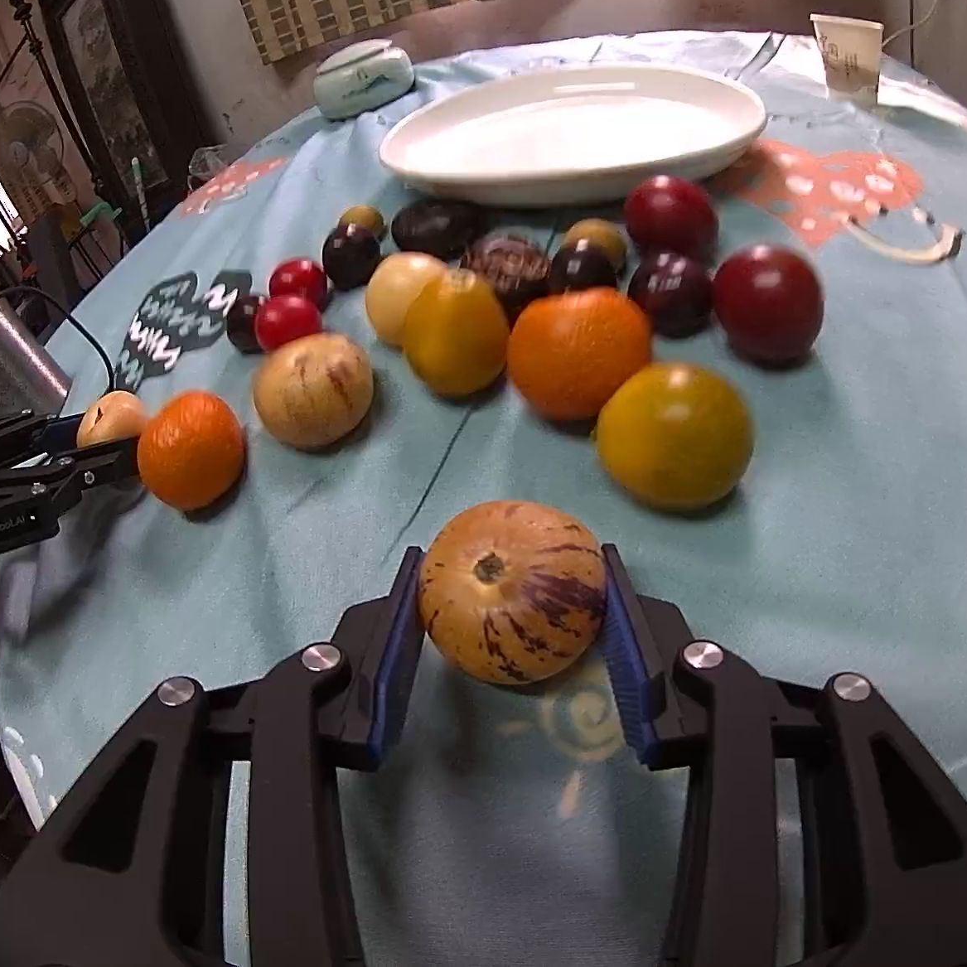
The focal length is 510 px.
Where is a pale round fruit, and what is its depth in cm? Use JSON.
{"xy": [316, 385], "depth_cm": 16.1}
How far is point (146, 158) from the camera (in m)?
1.205
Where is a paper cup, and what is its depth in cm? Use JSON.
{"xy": [845, 52], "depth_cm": 27.9}
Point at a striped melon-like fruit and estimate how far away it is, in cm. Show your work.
Location: (510, 576)
Edges: (419, 593), (604, 593)
Span in the image = 604 - 419 = 185 px
Real span ~ 3.8 cm
Depth = focal length * real span / span in the image = 510 * 3.8 / 185 = 10.5 cm
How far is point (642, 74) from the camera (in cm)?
33.7
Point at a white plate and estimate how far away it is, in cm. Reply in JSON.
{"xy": [546, 138], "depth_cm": 31.6}
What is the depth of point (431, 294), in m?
0.161
